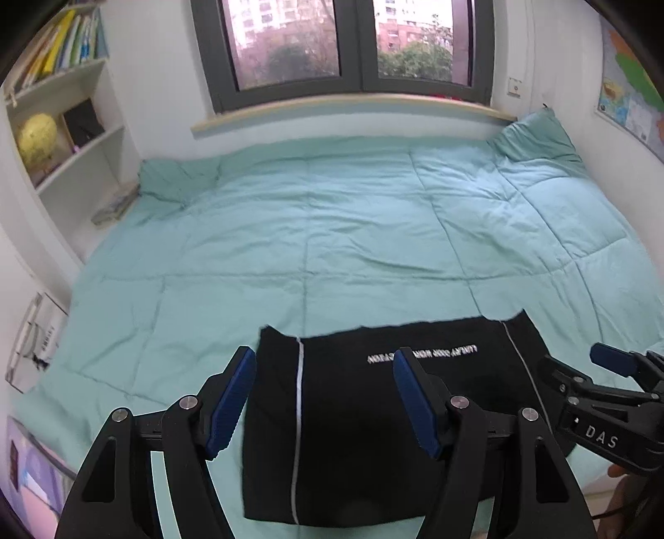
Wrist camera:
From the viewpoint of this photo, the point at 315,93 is 85.0 cm away.
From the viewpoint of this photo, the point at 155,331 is 49.4 cm away.
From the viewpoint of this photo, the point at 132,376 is 42.1 cm away.
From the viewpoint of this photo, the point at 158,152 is 93.5 cm away.
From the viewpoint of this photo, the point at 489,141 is 82.9 cm away.
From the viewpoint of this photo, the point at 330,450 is 31.8 cm away.
